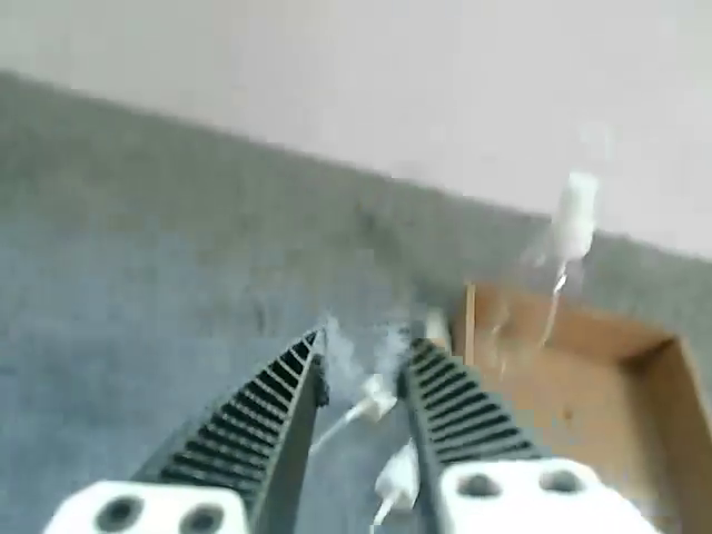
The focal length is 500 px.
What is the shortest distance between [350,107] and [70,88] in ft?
0.884

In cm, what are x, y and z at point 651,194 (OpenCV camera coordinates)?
(26.3, -6.4, 44.9)

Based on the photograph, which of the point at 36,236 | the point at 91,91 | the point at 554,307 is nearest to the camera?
the point at 554,307

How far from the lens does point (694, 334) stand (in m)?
0.406

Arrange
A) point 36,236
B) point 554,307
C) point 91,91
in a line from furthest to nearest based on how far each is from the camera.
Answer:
point 91,91
point 36,236
point 554,307

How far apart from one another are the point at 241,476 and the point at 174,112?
17.99 inches

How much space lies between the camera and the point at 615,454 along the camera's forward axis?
320 mm

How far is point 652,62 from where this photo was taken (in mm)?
379

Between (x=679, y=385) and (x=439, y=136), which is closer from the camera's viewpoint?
(x=679, y=385)

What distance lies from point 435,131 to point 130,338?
29.7cm

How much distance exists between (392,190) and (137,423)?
285 mm

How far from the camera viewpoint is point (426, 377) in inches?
4.30

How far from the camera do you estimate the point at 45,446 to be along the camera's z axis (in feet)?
0.871

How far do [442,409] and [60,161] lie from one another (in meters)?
0.419

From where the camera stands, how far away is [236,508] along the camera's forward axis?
0.239ft

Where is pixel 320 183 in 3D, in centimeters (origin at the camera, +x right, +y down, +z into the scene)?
(-3.1, -7.5, 45.1)

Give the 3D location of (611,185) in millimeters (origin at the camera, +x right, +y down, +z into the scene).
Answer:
(228, -72, 450)

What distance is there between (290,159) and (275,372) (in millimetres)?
374

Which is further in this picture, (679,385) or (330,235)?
(330,235)

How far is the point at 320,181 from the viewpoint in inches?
17.82

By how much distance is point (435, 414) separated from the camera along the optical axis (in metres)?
0.097

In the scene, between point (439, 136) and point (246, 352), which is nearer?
point (246, 352)

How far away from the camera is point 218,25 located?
1.362 feet
